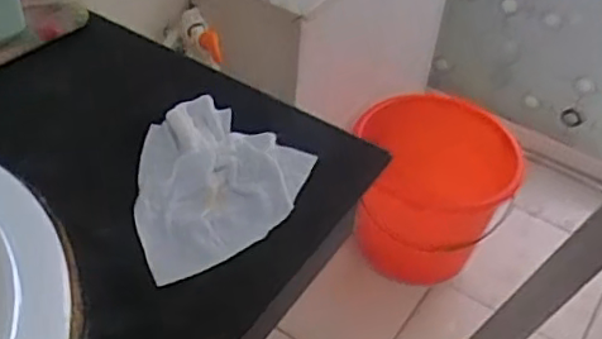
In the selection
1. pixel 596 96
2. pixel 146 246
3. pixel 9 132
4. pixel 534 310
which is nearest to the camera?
pixel 534 310

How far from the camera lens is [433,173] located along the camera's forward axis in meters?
1.403

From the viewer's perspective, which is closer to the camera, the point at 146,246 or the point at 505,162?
the point at 146,246

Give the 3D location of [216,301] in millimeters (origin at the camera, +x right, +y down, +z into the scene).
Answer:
(-65, 101, 554)

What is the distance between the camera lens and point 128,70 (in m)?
0.693

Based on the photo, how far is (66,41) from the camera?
0.732 metres

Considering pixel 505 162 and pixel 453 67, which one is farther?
pixel 453 67

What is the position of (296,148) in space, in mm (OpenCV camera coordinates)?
(-5, -19, 666)

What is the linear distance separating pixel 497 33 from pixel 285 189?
112.9cm

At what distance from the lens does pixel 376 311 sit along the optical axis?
140.5cm

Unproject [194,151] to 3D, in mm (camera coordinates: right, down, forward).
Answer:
(-96, -16, 639)

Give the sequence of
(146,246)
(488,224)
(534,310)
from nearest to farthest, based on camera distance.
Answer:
(534,310) < (146,246) < (488,224)

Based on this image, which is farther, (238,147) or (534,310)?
(238,147)

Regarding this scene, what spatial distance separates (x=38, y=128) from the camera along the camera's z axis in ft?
2.113

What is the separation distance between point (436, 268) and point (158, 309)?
40.45 inches

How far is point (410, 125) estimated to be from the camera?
1414mm

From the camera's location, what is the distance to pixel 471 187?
4.709 feet

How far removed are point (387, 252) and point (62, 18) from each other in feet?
2.875

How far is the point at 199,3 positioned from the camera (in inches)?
43.07

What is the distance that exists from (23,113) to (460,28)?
1209 millimetres

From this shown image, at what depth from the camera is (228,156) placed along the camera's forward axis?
641 millimetres

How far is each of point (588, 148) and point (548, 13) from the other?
31.7 cm

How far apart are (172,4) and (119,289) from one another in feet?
2.234
